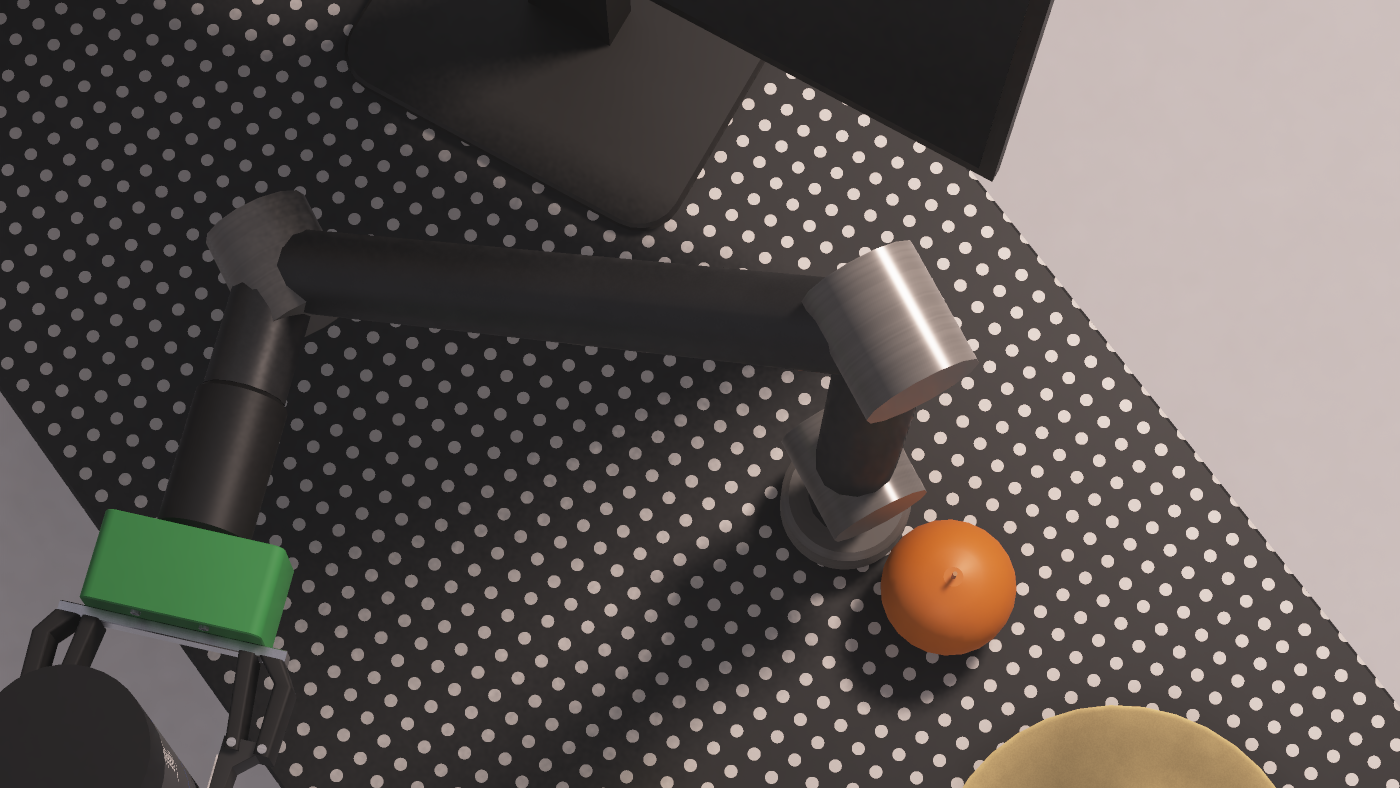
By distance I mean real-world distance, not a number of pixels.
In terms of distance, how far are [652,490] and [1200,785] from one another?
0.345 metres

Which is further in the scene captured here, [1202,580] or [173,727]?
[173,727]

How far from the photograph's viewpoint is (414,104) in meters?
1.702

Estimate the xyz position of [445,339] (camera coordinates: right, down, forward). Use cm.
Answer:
(-14.6, -3.1, 168.0)

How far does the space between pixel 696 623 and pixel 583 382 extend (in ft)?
0.502

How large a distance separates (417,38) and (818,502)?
0.389 meters

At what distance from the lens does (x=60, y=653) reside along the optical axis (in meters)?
2.317

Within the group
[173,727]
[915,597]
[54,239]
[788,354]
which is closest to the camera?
[788,354]

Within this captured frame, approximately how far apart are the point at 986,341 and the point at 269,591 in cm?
47.5

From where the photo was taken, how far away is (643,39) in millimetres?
1711

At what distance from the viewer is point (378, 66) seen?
1.707 metres

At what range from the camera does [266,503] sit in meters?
1.658

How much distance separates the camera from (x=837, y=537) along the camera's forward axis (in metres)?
1.536

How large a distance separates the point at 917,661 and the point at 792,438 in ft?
0.580

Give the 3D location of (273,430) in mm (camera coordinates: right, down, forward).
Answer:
(-211, 18, 1450)

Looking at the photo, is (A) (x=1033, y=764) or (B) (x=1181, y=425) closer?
(A) (x=1033, y=764)

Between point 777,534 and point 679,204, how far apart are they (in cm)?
20.0

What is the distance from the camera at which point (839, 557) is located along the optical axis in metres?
1.618

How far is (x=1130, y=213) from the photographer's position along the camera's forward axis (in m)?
2.400

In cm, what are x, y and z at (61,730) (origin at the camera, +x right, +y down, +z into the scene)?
(-27.4, 14.4, 125.6)

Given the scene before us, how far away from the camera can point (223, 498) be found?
142.6 cm

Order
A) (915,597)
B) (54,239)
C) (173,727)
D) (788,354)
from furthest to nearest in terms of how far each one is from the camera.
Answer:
1. (173,727)
2. (54,239)
3. (915,597)
4. (788,354)

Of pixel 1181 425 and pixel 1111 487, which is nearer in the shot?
pixel 1111 487
